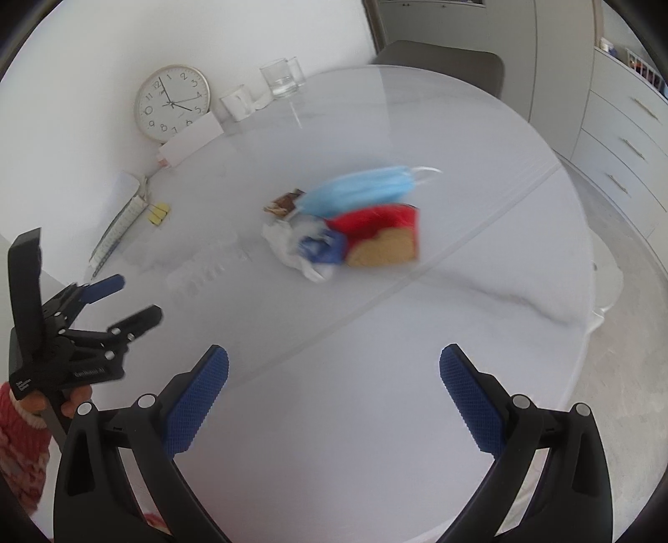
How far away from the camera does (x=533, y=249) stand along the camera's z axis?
0.780 feet

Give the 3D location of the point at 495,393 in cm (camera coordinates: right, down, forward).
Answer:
(5.5, 4.0, 6.7)

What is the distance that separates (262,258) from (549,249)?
37.4cm

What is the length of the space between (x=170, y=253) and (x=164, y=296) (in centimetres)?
9.4

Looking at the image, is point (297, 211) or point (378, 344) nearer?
point (378, 344)

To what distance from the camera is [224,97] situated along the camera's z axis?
559 millimetres

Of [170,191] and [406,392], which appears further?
[170,191]

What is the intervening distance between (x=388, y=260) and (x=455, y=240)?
0.091 metres

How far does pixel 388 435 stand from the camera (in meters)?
0.199

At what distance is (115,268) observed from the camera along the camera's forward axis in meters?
0.473

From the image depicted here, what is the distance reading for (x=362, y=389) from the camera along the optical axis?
22.7 cm

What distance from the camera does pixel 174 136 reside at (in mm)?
554

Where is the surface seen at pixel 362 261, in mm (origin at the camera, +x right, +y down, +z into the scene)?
(30, -14, 264)

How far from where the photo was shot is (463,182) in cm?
31.0

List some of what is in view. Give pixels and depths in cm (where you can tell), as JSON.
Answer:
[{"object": "notebook", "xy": [118, 227], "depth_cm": 51.6}, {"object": "white mug", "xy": [235, 102], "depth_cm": 58.1}, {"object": "wall clock", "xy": [171, 102], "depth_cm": 52.3}, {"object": "glass", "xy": [284, 77]}, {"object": "grey chair", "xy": [443, 63]}]

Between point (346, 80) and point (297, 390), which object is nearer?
point (297, 390)

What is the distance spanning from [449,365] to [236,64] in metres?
0.896

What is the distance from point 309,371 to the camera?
24.9 cm
